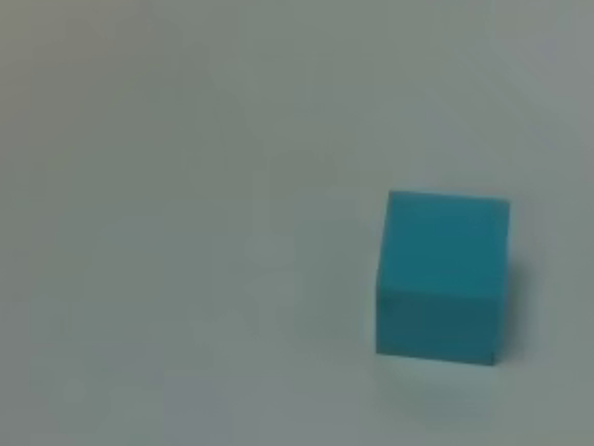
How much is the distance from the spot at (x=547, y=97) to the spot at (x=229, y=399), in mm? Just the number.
186
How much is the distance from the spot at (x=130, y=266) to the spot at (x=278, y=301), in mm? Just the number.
56
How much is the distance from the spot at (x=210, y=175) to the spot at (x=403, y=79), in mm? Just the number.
92
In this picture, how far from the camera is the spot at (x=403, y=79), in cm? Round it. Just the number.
51
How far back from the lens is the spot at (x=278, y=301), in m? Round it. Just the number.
0.44
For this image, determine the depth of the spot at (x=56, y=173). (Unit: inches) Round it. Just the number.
19
